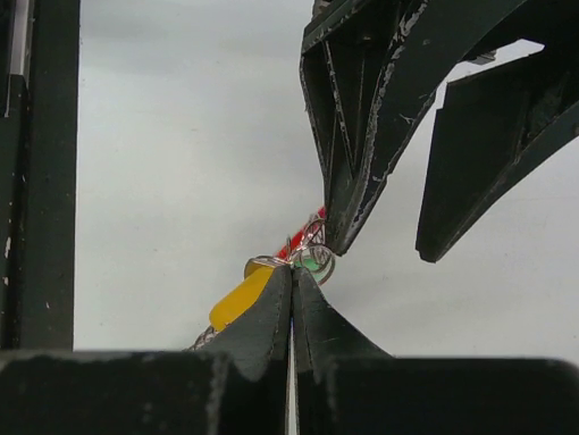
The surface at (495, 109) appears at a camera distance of 6.1 in.
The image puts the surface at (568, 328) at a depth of 17.5 in.
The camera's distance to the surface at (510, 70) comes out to 6.0 in.
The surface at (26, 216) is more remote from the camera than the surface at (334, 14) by 7.2 in.
